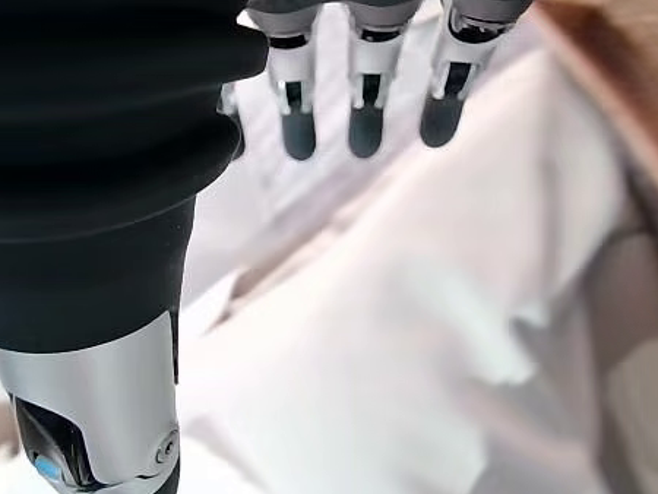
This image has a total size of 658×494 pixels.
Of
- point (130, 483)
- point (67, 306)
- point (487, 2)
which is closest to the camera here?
point (67, 306)

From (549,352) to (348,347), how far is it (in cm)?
15.5

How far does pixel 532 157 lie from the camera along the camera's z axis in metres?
0.420

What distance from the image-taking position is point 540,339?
1.213ft

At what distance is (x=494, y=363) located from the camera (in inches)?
14.21

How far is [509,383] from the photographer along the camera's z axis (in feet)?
1.176

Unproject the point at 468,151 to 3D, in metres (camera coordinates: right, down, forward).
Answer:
(0.129, -0.088, 0.441)

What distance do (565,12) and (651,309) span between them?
0.305 meters

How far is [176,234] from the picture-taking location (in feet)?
0.230

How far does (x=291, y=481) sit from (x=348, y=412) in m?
0.086

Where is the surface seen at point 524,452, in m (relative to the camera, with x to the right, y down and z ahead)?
(0.144, 0.151, 0.345)

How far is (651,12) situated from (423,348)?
1.334 feet

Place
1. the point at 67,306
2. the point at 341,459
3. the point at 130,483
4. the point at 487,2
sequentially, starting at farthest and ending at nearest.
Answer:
the point at 341,459 → the point at 487,2 → the point at 130,483 → the point at 67,306

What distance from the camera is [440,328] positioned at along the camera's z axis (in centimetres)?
37.0

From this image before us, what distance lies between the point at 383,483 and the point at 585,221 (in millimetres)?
271

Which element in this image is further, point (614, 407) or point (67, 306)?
point (614, 407)

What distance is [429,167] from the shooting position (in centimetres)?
45.3

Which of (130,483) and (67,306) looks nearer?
(67,306)

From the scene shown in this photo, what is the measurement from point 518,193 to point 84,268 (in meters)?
0.399

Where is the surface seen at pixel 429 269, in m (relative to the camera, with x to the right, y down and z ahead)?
(0.082, 0.019, 0.384)

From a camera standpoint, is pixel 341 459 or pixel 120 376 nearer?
pixel 120 376

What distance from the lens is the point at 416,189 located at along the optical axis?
1.450ft

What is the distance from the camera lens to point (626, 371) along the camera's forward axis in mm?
391
